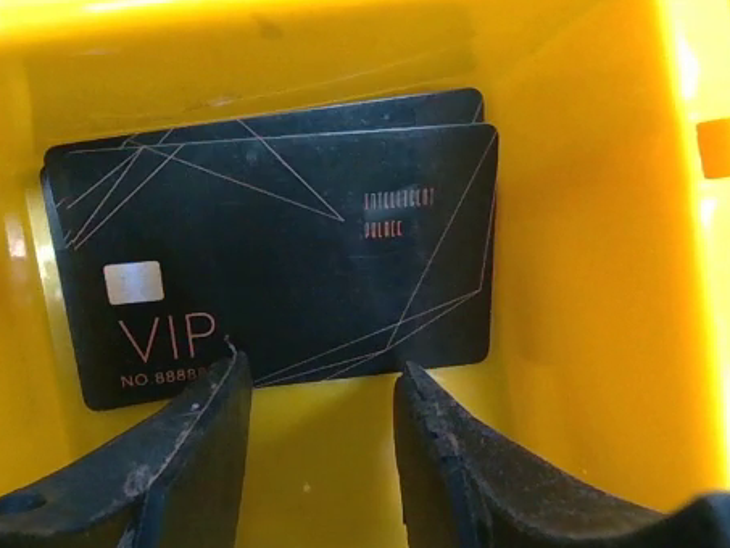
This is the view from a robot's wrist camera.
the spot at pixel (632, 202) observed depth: 0.11 m.
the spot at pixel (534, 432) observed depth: 0.15 m.
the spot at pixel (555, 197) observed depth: 0.13 m.
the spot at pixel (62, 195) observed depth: 0.14 m.
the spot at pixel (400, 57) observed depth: 0.12 m.
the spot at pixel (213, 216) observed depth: 0.14 m.
